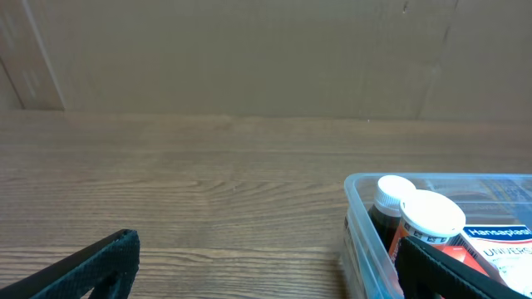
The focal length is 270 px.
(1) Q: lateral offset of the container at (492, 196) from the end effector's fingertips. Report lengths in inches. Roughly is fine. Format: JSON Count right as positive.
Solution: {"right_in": 9}
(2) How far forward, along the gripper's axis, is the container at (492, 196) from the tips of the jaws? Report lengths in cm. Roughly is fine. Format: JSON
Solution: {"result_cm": 15}
